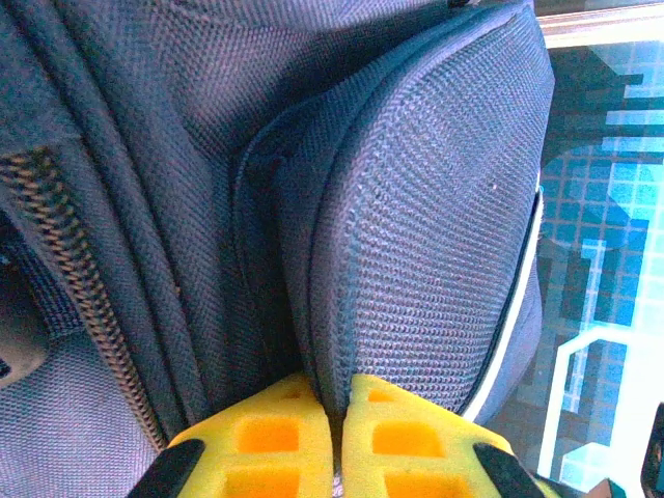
> Is the separation between pixel (342, 438) and the camera under 30mm?
No
> From the camera's point of view, which is nearer: pixel (269, 317) or pixel (587, 275)?
Pixel (269, 317)
> For this image, determine the depth of pixel (394, 192).
83mm
> Report the depth value at pixel (212, 364).
74mm
> distance from camera to pixel (612, 301)?
663mm
> Let me know the depth of pixel (325, 366).
75mm
